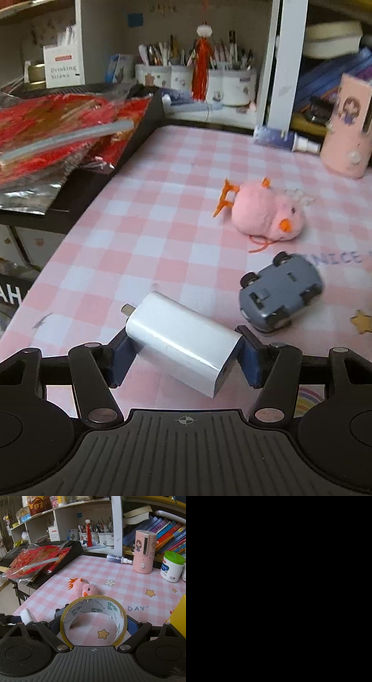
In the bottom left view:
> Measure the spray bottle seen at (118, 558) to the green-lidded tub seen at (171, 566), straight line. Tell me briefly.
Roughly 23.2 cm in a straight line.
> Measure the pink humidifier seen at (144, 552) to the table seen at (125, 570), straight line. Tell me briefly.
Roughly 11.4 cm in a straight line.
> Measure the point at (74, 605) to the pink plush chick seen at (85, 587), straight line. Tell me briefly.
Roughly 16.7 cm in a straight line.
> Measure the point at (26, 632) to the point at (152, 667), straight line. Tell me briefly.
Roughly 8.6 cm in a straight line.
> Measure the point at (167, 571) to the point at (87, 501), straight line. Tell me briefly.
Roughly 50.4 cm in a straight line.
